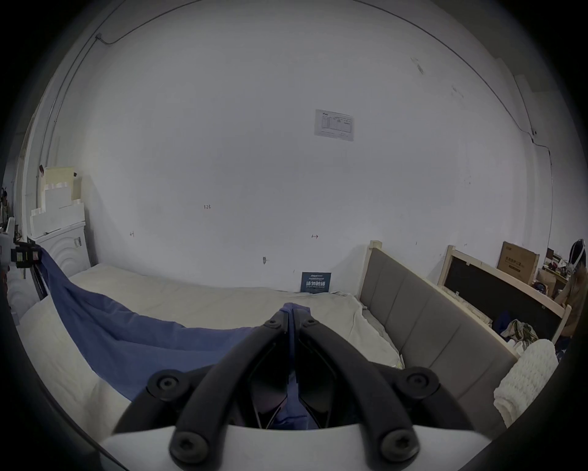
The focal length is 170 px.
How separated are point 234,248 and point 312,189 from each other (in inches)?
21.49

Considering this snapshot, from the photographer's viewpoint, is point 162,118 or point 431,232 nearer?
point 162,118

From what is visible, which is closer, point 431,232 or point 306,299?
point 306,299

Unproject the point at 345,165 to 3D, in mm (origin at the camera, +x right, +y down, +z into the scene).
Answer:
(284, -392, 888)

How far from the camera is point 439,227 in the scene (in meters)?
1.011

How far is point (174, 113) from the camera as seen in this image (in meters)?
0.730

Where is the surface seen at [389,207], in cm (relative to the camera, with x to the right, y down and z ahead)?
(57.9, -17.5, 95.5)

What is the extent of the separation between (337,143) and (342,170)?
15.4 centimetres

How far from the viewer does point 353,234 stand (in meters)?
0.981

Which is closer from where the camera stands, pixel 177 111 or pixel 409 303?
pixel 409 303

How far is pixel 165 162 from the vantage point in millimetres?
802

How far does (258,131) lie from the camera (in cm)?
81.6

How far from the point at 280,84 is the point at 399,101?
0.774 m

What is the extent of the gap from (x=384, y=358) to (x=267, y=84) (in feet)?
4.664

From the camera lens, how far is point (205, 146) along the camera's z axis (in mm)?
809

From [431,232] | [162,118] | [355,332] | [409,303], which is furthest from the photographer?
[431,232]

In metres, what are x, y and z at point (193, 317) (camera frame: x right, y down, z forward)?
(-0.458, 0.368, 0.646)

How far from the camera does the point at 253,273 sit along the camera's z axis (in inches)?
39.07

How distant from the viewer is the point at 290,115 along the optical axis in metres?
0.805

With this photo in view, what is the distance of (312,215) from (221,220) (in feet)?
1.665

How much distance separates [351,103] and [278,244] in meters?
0.944

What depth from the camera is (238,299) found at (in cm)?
86.1

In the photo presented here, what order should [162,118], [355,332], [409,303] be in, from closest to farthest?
[409,303]
[355,332]
[162,118]
